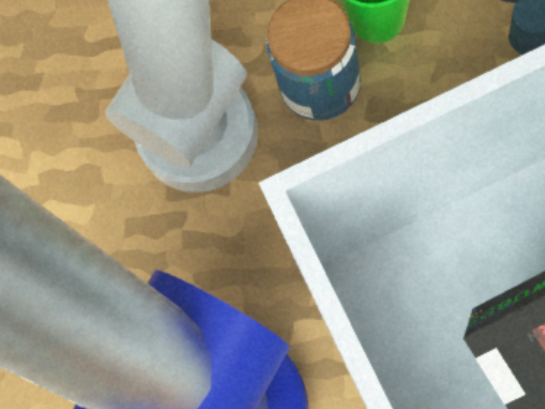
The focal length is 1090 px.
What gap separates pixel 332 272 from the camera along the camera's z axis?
2.970 feet

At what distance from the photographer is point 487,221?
35.46 inches

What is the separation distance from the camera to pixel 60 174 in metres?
0.97

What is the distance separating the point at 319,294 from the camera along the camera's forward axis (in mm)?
679

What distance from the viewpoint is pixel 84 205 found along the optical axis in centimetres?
95.5

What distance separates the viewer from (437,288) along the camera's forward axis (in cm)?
89.0

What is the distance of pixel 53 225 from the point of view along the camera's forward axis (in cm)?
52.7

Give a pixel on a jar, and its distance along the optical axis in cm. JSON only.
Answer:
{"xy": [314, 57], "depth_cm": 84.7}
